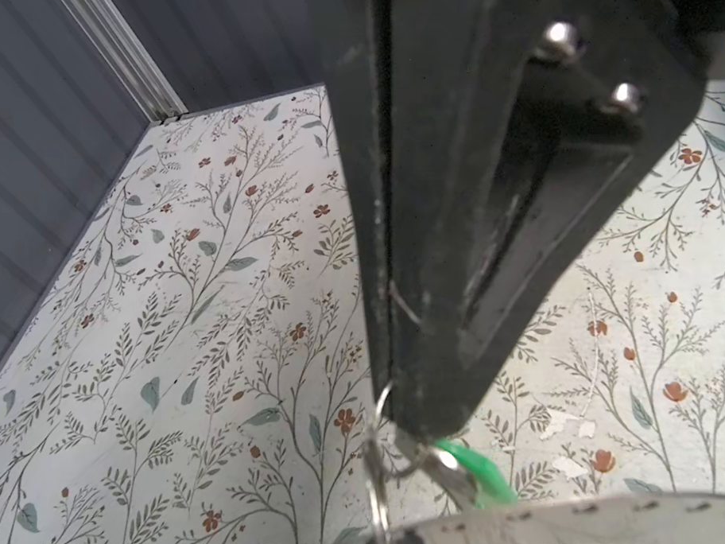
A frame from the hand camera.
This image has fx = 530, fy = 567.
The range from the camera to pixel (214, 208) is fifty-eight centimetres.
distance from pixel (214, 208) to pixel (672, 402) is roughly forty-six centimetres
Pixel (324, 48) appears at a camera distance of nine centimetres.
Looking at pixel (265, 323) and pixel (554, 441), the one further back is pixel (265, 323).
